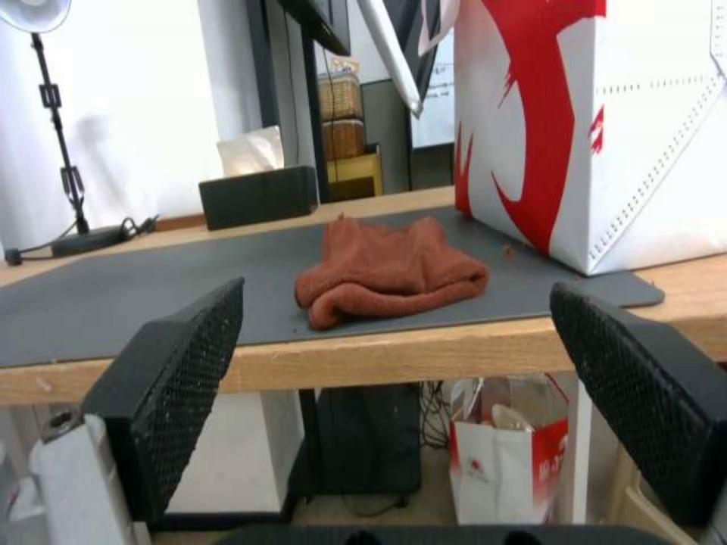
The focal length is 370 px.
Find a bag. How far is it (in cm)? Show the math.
Location: (503, 470)
Endpoints: (450, 450), (564, 450)
Size in the image = 564 - 450 = 114 px
True size ≈ 25.7 cm
Depth = focal length * true size / size in the image = 370 * 25.7 / 114 = 83.4 cm
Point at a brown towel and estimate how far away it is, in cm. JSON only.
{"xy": [379, 271], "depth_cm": 25.7}
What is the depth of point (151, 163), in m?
0.955
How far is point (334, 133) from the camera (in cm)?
224.6
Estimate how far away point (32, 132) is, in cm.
99.6
